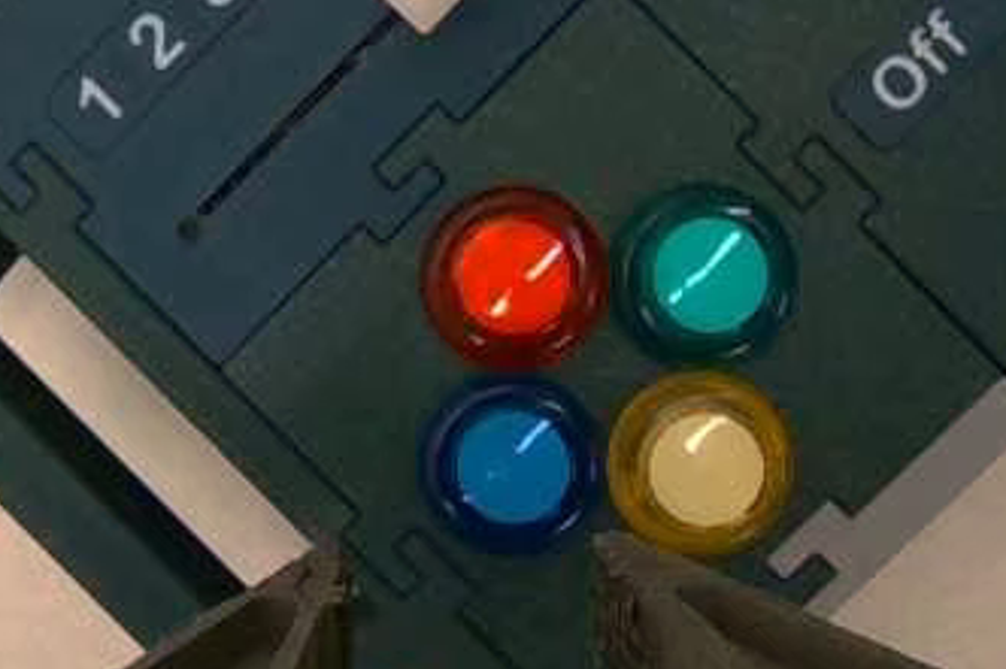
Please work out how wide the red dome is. 3.2 cm
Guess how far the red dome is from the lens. 22.6 cm
